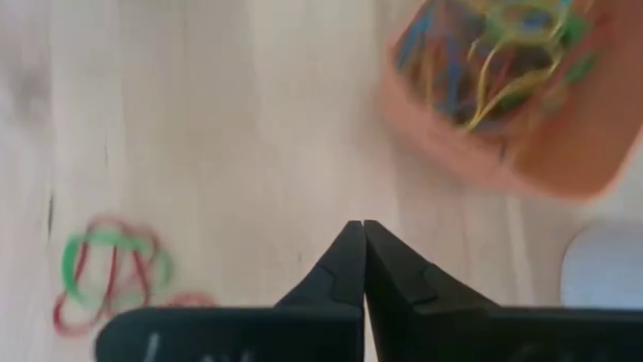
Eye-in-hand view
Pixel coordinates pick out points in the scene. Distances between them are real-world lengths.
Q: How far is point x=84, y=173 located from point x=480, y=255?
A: 0.286 metres
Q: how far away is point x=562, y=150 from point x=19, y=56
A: 0.377 metres
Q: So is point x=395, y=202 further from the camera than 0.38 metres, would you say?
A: no
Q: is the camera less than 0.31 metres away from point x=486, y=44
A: yes
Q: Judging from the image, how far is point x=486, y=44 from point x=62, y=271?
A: 0.327 metres
